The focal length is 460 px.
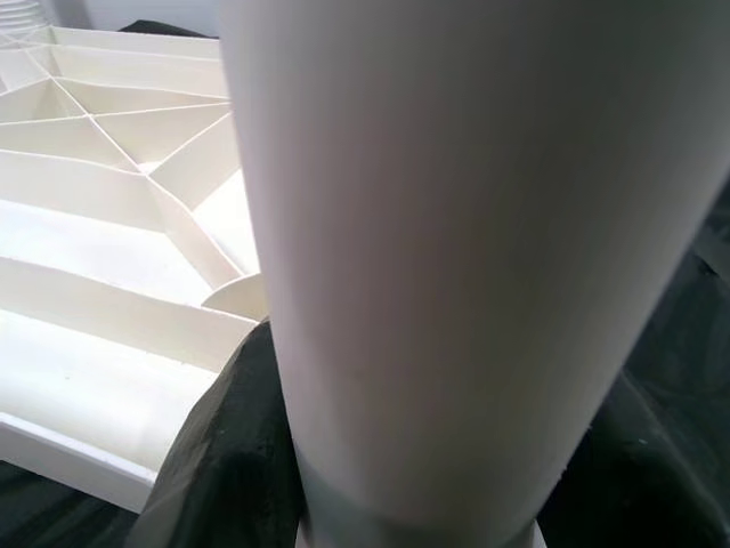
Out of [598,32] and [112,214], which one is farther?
[112,214]

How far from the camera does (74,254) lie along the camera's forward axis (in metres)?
0.212

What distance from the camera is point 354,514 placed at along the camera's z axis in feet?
0.196

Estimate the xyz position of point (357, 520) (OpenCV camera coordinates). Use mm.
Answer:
(-1, 33, 60)

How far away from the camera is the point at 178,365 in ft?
0.518

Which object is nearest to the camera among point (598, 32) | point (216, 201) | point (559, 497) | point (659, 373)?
point (598, 32)

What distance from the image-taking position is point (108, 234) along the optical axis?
22.6 centimetres

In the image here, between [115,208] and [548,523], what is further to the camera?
[115,208]

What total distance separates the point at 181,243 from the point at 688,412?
219 mm

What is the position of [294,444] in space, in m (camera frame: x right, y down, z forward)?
(-0.009, 0.024, 0.062)

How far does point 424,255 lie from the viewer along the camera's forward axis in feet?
0.160

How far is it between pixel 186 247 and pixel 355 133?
0.187m

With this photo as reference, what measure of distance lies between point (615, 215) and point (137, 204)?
23.0 centimetres

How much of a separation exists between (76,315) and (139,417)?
0.058 m

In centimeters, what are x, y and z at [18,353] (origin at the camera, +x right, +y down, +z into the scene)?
(-12.2, 3.0, 16.3)

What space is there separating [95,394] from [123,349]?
2.1 cm

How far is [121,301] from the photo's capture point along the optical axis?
0.163 meters

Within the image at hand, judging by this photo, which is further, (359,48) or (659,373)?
(659,373)

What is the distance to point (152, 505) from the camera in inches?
2.17

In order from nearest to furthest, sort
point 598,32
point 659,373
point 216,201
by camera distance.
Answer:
point 598,32 → point 659,373 → point 216,201

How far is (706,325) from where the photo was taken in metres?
0.203

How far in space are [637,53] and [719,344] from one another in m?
0.206

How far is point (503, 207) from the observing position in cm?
4.5
